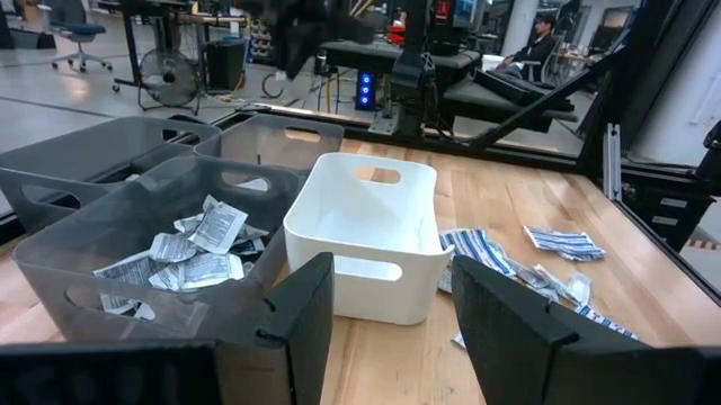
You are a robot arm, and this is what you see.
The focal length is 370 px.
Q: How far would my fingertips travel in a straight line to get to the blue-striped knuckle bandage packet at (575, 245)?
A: Around 44.3 centimeters, I'd say.
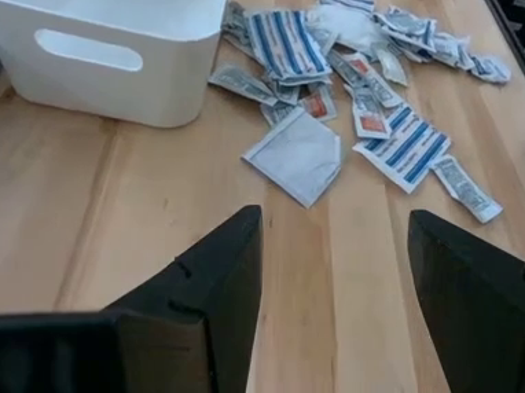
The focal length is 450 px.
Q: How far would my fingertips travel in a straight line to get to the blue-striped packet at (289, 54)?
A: Around 26.5 centimeters, I'd say.
